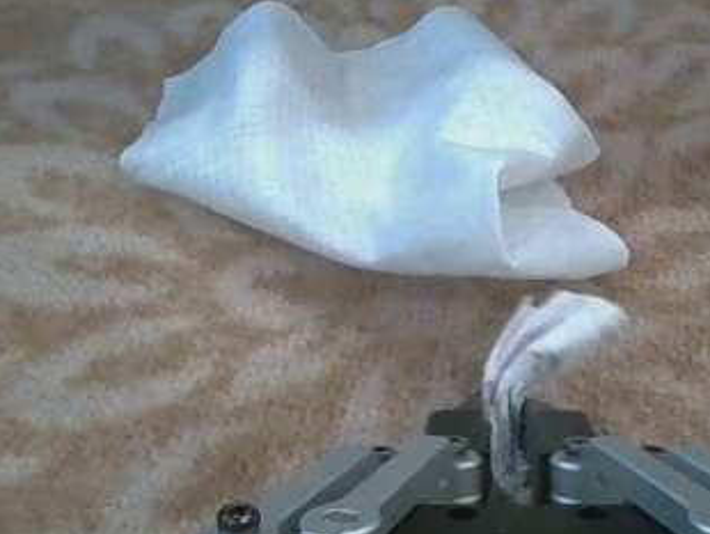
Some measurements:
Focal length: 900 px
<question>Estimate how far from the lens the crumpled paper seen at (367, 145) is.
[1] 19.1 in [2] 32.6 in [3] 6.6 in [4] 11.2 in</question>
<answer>[4]</answer>
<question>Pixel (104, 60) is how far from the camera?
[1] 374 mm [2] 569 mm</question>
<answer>[1]</answer>
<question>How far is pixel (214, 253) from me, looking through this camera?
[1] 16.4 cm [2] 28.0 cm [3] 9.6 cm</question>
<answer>[2]</answer>
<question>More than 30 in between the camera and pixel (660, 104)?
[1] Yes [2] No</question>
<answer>[2]</answer>
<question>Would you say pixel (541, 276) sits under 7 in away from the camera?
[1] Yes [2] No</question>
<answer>[2]</answer>
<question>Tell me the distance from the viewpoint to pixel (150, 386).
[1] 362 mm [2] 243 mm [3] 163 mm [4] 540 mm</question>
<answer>[2]</answer>
